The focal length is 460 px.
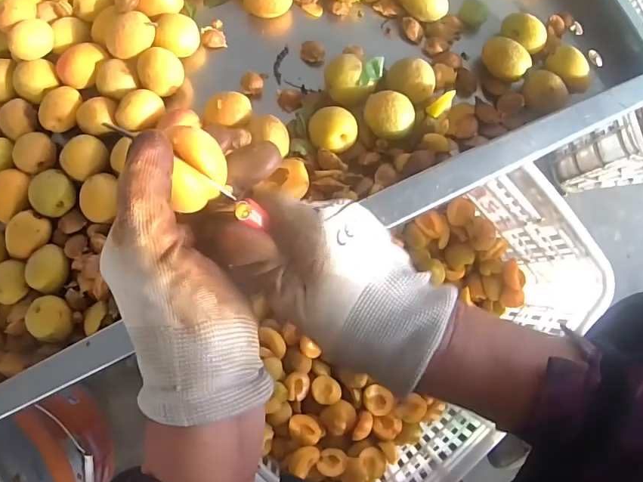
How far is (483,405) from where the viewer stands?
23.6 centimetres

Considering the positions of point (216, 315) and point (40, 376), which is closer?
point (216, 315)

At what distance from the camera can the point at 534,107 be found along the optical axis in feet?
1.247

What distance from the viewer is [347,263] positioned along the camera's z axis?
23.3 cm

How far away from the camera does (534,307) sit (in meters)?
0.684

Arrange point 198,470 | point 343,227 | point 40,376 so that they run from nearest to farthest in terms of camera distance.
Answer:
point 198,470 < point 343,227 < point 40,376

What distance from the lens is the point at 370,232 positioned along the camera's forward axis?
0.252 m

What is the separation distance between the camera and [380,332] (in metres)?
0.234

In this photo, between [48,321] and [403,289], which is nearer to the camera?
[403,289]

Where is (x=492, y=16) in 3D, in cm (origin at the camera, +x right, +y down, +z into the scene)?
(18.1, -23.0, 41.1)

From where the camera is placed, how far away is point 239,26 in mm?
403

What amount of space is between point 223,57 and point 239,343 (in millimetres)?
290

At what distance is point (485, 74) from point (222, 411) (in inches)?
14.67

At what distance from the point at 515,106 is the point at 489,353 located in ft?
0.808

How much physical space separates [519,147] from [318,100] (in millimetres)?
169

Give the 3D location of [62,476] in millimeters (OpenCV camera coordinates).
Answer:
(-332, 304, 478)

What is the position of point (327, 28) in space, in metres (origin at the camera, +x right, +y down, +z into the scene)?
(0.013, -0.208, 0.421)

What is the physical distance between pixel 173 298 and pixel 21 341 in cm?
24.8

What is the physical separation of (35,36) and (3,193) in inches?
5.85

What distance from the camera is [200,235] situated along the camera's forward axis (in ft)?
0.802

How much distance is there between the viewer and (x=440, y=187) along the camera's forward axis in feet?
1.094

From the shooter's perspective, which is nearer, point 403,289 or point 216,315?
point 216,315

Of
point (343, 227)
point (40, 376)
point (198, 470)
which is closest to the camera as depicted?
point (198, 470)
